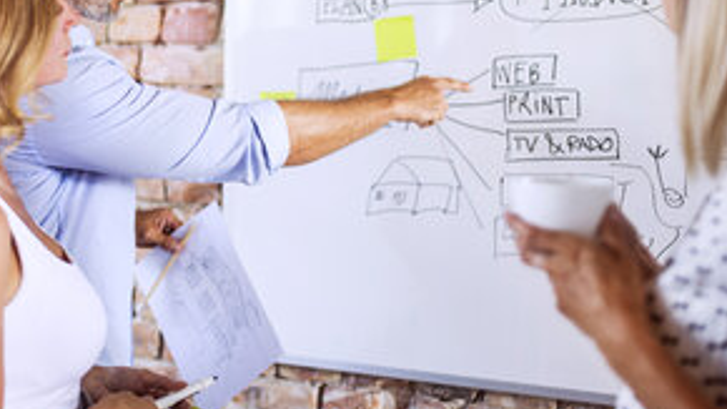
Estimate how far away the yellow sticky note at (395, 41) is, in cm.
183.2
